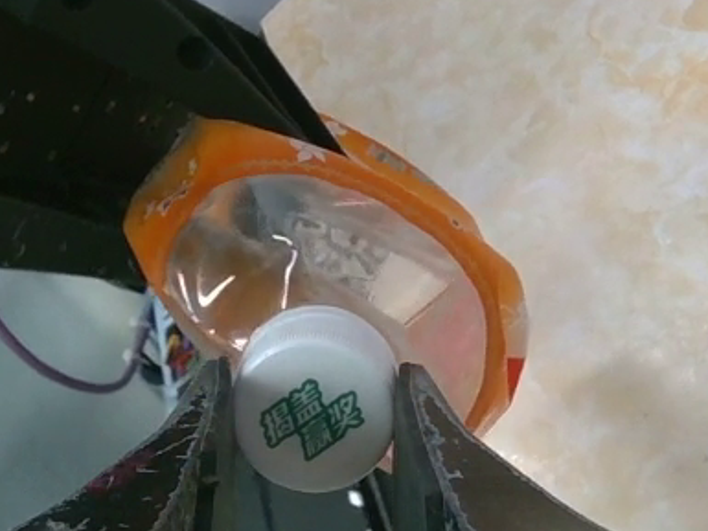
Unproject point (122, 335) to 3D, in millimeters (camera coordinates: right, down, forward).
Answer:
(-182, 55, 620)

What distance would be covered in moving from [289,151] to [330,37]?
1.505 ft

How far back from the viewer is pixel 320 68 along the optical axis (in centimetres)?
60.7

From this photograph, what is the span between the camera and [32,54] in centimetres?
17.6

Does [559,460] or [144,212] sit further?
[559,460]

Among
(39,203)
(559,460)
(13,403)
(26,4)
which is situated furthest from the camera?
(13,403)

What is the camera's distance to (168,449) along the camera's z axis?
9.9 cm

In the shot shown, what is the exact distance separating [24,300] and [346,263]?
0.660 meters

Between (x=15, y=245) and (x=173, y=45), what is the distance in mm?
60

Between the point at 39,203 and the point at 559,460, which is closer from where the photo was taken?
the point at 39,203

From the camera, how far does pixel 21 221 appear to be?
7.22 inches

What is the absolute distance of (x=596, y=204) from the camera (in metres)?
0.398

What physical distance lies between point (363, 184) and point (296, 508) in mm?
297

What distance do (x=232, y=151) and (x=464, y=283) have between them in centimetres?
6.1

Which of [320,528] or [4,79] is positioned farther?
[320,528]

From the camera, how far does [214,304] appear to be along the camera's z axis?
0.571 feet

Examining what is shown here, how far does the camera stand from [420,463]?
9.8 centimetres

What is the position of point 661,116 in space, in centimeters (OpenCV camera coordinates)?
(15.2, -7.4, 39.5)

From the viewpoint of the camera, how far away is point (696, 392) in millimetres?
330

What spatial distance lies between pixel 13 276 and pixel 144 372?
29.5 cm

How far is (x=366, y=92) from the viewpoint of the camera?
1.824 feet

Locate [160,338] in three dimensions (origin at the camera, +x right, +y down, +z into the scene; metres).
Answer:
(-0.142, 0.054, 0.582)

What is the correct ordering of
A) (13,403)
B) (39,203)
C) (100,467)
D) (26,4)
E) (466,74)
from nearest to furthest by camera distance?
(26,4)
(39,203)
(466,74)
(100,467)
(13,403)
